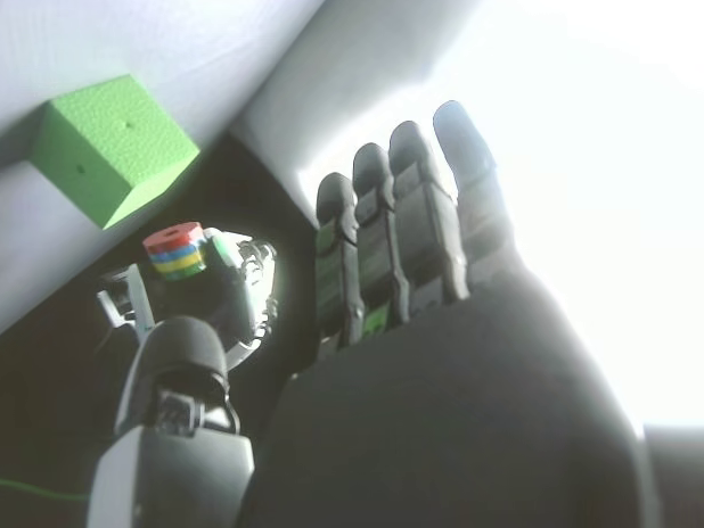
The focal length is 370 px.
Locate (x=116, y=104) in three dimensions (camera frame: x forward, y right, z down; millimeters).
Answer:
(248, -148, -101)

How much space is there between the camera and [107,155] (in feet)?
0.75

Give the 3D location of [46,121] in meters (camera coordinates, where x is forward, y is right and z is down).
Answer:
(0.229, -0.178, -0.083)

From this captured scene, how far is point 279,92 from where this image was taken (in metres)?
0.50

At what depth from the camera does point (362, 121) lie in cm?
47.3

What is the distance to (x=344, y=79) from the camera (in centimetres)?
44.9

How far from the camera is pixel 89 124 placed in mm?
230

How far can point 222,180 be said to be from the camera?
2.500 feet

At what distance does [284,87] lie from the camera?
19.32 inches

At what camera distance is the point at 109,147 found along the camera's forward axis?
23.2 cm

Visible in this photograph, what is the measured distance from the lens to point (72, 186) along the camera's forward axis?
255mm

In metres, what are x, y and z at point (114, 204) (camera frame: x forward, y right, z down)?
(0.247, -0.149, -0.037)
